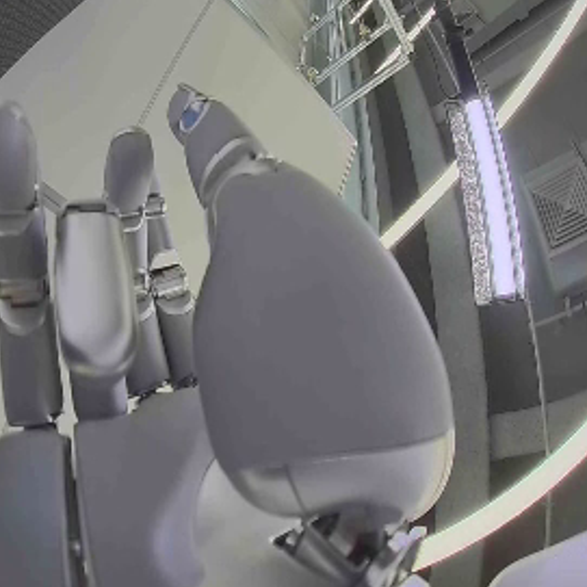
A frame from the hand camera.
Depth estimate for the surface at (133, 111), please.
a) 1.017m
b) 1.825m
a) 1.017m
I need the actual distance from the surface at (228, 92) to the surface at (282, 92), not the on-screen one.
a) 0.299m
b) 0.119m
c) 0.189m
a) 0.299m
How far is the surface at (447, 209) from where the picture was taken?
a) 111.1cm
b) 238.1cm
b) 238.1cm
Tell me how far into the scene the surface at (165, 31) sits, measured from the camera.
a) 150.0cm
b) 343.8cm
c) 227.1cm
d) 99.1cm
d) 99.1cm
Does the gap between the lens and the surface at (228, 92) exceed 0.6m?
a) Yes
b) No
a) Yes
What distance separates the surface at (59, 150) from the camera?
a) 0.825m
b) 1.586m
a) 0.825m
